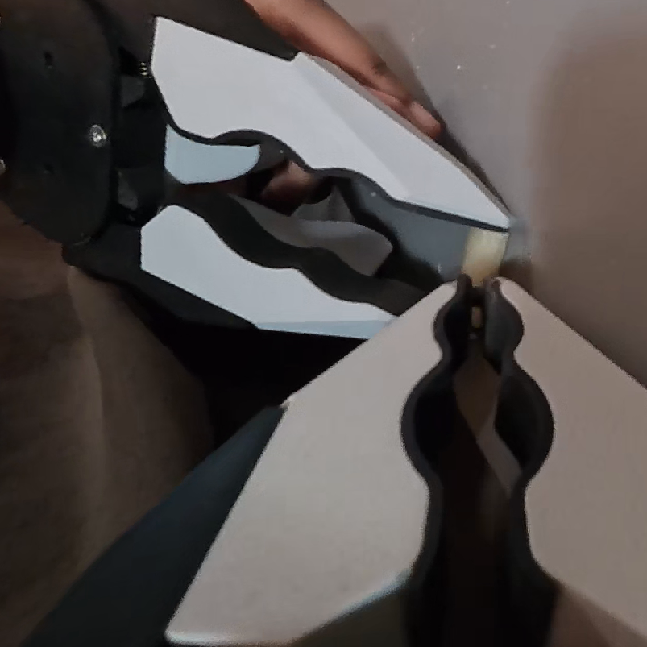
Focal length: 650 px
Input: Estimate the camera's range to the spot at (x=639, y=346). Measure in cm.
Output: 11.0 cm
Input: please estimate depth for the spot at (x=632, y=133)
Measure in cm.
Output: 11.5 cm
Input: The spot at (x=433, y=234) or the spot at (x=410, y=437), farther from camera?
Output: the spot at (x=433, y=234)
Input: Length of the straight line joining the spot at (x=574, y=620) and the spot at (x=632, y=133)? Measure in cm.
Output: 9.2 cm
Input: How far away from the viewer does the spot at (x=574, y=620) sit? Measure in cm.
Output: 6.3 cm
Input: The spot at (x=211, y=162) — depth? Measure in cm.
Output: 20.8 cm
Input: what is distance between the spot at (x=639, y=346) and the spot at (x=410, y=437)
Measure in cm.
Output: 5.1 cm
